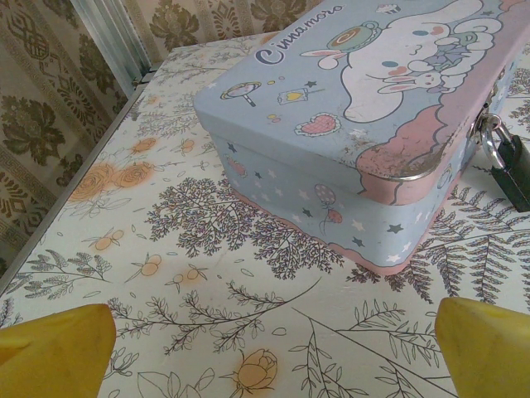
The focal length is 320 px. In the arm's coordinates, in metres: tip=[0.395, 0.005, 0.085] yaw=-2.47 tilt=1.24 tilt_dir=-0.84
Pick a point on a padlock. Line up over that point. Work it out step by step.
Padlock: at (510, 157)
Spot straight below the gripper: (302, 384)
Gap right in the image: about 0.122 m
Gap up in the image: about 0.093 m
Image right, in the arm's axes = (cos(yaw), sin(yaw)) = (cos(-2.47), sin(-2.47)) = (-0.783, -0.622)
Image up, in the arm's axes = (-sin(yaw), cos(yaw)) = (0.622, -0.783)
Move = gap right * image right + gap up * image up = 0.122 * (-0.783, -0.622) + 0.093 * (0.622, -0.783) = (-0.038, -0.149) m
Target = tip + move = (0.395, 0.005) + (-0.038, -0.149) = (0.357, -0.144) m
Length of the move = sqrt((-0.038)^2 + (-0.149)^2) = 0.154 m
Lined up before the move (within 0.02 m)? 0.154 >= 0.02, so no
